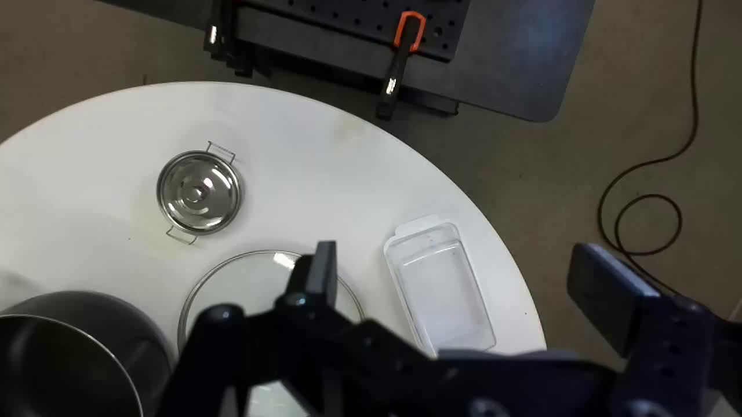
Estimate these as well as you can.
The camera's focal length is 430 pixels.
The span of the lid from edge to edge is 10 centimetres.
